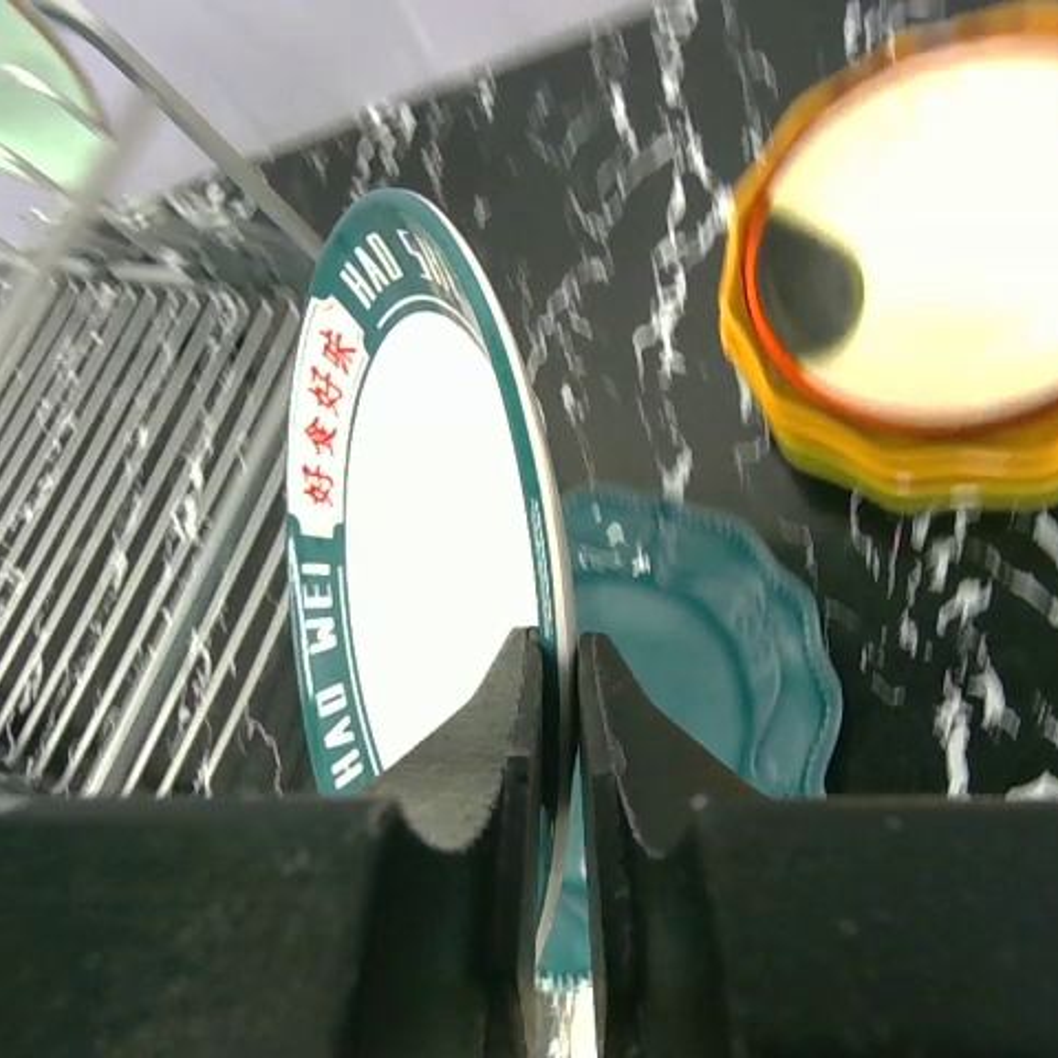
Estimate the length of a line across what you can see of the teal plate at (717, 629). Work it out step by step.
Real span ≈ 15.7 cm
Edges: (578, 492), (832, 746)
Span in pixels = √((832 - 578)² + (746 - 492)²) = 359 px
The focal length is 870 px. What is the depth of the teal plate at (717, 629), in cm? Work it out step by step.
Distance = focal length · real span / span in pixels = 870 · 15.7 / 359 = 38.0 cm
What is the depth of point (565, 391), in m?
0.456
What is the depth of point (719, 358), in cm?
42.4
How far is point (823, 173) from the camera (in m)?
0.357
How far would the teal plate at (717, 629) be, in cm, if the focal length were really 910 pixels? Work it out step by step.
Distance = focal length · real span / span in pixels = 910 · 15.7 / 359 = 39.8 cm
